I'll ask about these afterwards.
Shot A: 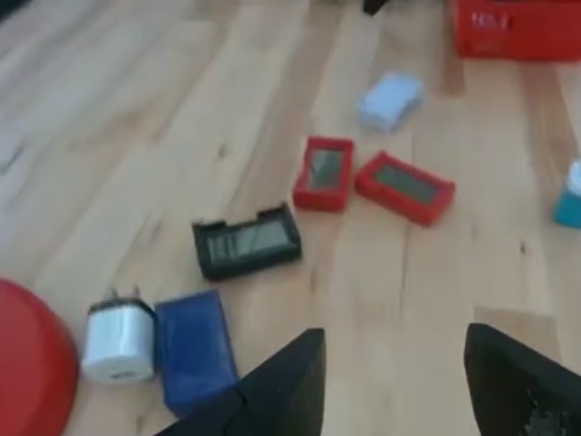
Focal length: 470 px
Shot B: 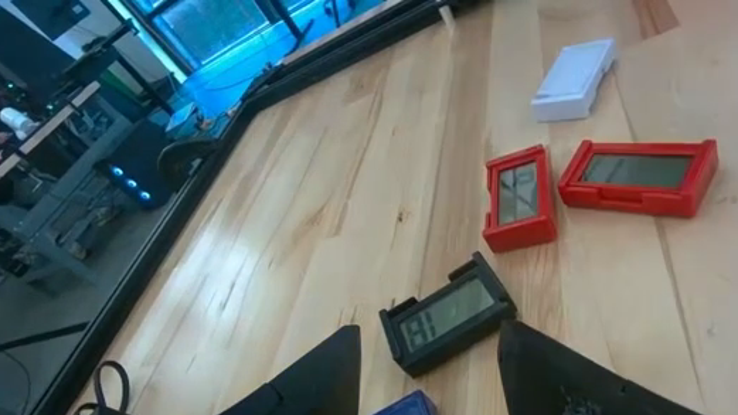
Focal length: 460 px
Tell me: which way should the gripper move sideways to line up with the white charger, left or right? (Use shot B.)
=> right
